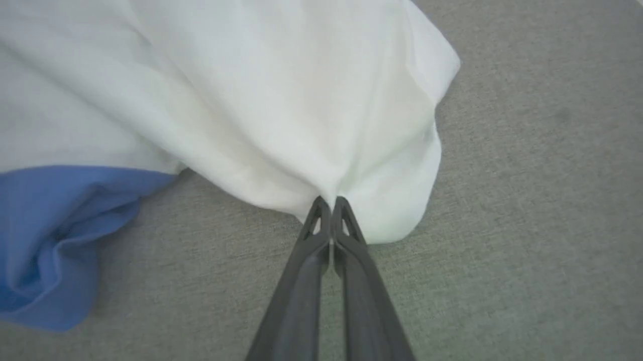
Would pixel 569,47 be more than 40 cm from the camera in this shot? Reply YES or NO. NO.
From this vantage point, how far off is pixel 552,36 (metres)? Around 0.169 m.
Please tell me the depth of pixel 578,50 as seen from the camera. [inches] Looks like 6.4 in.
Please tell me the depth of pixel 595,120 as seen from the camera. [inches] 5.8 in.
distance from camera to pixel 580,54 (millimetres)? Around 162 mm.
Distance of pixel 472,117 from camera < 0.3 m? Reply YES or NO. YES.
